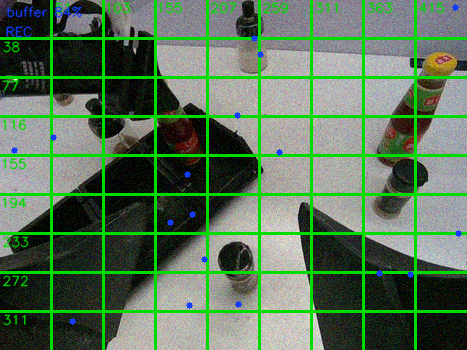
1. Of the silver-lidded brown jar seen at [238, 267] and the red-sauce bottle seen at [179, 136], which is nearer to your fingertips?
silver-lidded brown jar
